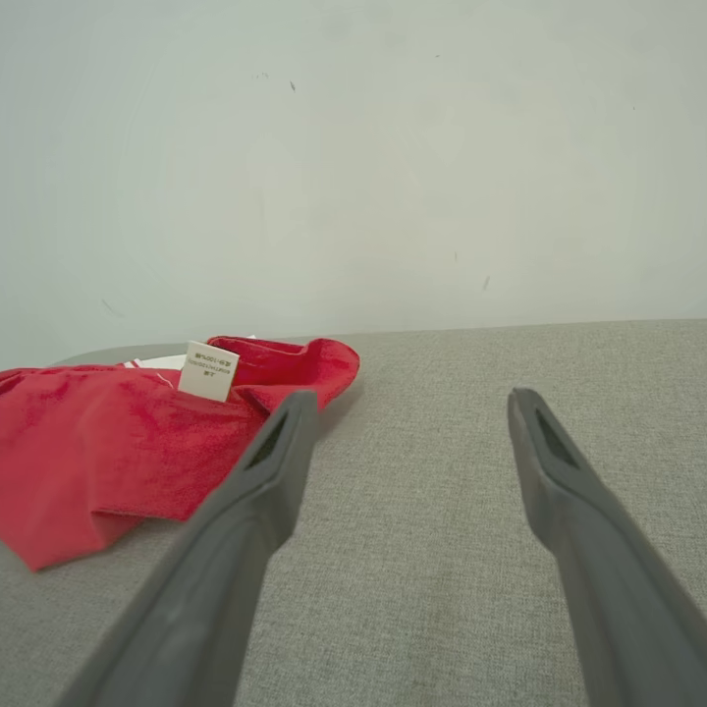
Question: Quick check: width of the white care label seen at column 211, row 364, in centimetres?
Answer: 3 cm.

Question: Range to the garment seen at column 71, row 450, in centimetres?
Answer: 28 cm.

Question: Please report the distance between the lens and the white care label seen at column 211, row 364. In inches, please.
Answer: 11 in.

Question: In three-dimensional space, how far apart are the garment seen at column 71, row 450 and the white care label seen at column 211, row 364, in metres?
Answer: 0.11 m.

